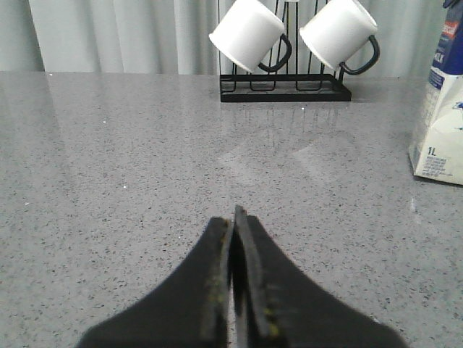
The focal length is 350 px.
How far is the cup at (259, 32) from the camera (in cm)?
49.4
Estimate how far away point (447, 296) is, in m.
0.246
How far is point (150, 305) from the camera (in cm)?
6.6
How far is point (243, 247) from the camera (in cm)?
9.7
